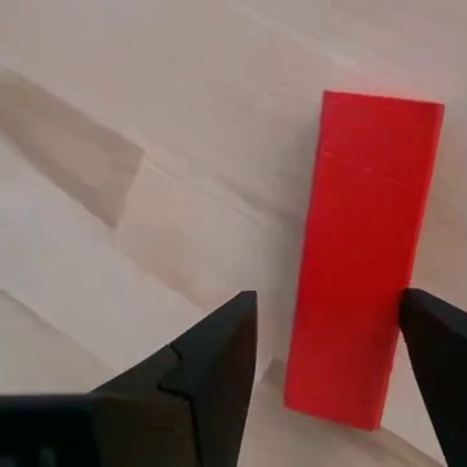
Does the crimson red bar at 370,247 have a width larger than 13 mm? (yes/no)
yes
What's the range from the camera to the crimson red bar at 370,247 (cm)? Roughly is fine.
11
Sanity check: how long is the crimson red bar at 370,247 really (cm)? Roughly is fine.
9
